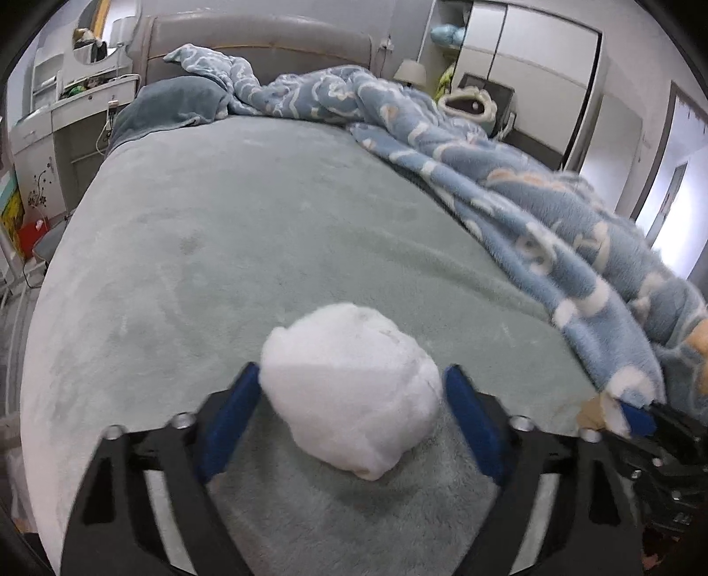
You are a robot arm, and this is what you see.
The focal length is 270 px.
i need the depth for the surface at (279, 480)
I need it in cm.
9 centimetres

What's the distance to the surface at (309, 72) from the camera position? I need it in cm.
121 centimetres

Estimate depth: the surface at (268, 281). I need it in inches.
7 inches

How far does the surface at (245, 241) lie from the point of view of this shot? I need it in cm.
20 centimetres

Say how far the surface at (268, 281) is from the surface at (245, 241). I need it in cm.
5 centimetres

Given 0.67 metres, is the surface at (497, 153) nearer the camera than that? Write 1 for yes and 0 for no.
1

